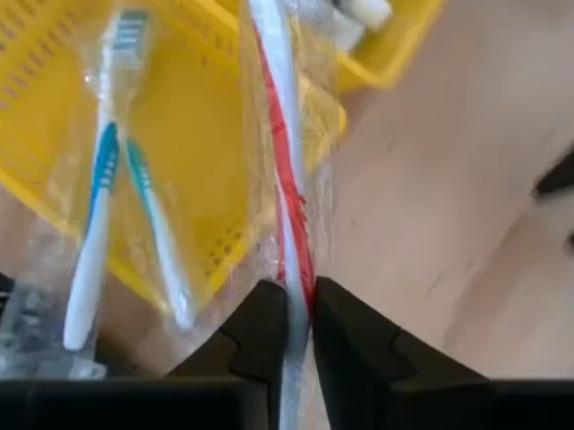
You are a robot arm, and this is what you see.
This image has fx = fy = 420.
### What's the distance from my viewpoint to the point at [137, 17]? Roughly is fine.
0.21 metres

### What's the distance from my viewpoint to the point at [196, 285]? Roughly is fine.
0.17 metres

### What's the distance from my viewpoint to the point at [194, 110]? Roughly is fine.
0.23 metres

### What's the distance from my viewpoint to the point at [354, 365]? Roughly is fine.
0.07 metres

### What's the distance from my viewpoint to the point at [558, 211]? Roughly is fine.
0.26 metres

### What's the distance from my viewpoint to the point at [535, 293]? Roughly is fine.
0.25 metres

